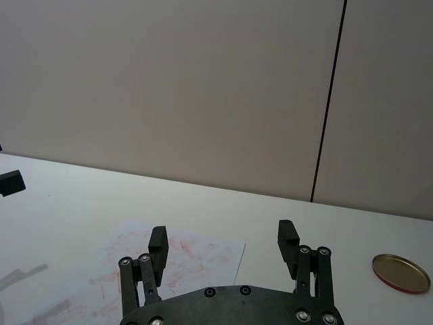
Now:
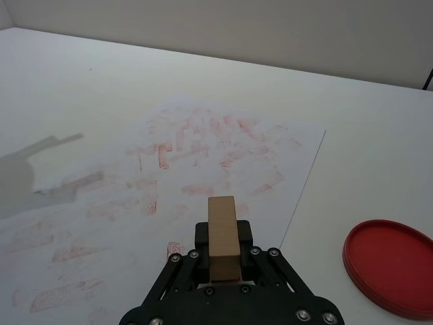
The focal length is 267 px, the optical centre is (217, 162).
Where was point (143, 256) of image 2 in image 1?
out of view
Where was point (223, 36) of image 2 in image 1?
[165, 162]
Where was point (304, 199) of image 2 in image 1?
hidden
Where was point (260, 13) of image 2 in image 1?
[193, 148]
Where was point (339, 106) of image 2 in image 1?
[253, 222]
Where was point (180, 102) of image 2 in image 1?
[133, 227]
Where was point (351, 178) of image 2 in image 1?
[262, 285]
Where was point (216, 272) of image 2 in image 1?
out of view
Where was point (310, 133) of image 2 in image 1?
[233, 249]
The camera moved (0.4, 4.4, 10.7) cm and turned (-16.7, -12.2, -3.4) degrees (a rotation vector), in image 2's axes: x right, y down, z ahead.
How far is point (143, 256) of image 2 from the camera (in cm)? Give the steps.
In image 1: out of view, so can't triangulate
Depth ~ 18.3 cm
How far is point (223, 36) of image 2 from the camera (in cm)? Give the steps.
In image 1: (165, 162)
Lens distortion: small
Corrected for the turn = (165, 162) rotated by (16.7, 12.2, 3.4) degrees = (224, 81)
Shift in y = 81 - 36 = 45 px
Pixels from centre = 81 - 162 = -81 px
Depth = (focal length * move down - pixels from centre * move ahead) / shift = (267 * 4.4 - (-81) * 10.7) / 45 = (1174.8 - (-866.7)) / 45 = 2041.5 / 45 = 45.4 cm
